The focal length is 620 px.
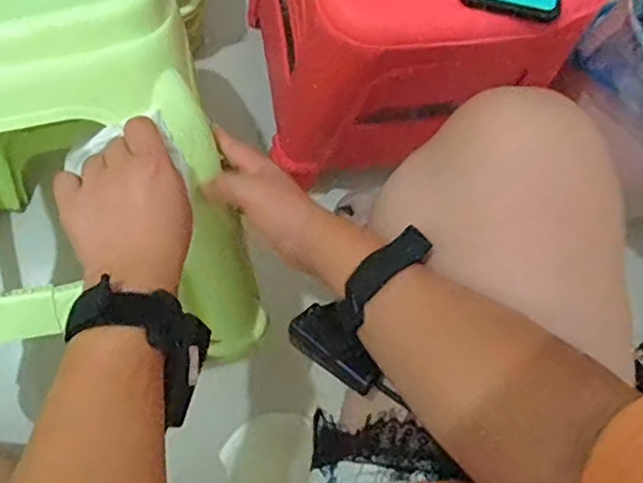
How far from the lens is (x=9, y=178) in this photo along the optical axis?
2.433ft

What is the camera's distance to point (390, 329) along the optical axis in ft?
1.34

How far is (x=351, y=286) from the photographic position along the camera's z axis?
0.42m

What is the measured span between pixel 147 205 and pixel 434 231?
0.612ft

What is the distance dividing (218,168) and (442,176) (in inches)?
6.70

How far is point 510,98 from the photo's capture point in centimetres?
42.9

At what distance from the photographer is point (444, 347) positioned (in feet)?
1.28

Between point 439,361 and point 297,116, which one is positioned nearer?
point 439,361

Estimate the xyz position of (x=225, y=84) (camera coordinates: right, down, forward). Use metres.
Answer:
(-0.138, -0.223, 0.847)

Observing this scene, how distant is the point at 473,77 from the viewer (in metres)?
0.63

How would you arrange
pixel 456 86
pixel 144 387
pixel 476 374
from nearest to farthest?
pixel 144 387 → pixel 476 374 → pixel 456 86

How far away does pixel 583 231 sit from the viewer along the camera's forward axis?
41.0 centimetres

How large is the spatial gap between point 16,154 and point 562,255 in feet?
2.07

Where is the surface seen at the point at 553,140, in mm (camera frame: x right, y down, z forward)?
(139, -65, 407)

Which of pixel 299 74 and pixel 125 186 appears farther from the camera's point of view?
pixel 299 74

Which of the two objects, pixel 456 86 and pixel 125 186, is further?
pixel 456 86

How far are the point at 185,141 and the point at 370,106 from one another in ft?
0.94

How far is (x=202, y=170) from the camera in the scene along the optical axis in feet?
1.53

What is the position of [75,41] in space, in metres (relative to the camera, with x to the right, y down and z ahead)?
(-0.168, -0.136, 0.389)

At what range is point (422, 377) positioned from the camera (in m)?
0.40

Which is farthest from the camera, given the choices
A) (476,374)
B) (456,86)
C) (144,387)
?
(456,86)

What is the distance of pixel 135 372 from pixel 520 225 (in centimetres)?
24.4

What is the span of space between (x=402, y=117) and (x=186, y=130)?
310 millimetres
